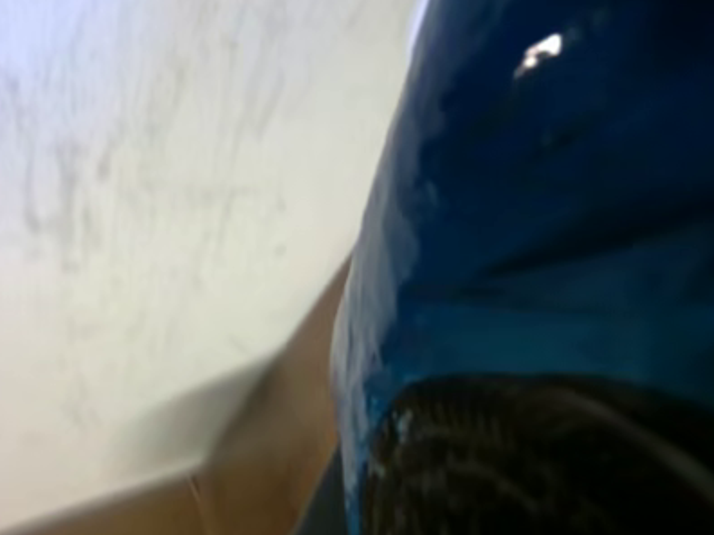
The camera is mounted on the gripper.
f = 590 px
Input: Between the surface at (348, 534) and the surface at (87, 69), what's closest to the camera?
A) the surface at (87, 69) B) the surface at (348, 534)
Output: B
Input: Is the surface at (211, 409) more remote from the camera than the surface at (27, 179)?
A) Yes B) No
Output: A
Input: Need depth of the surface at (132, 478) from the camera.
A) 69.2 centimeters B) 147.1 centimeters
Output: A
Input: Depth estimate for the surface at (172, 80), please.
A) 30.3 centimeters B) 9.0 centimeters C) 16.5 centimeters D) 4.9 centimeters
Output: C
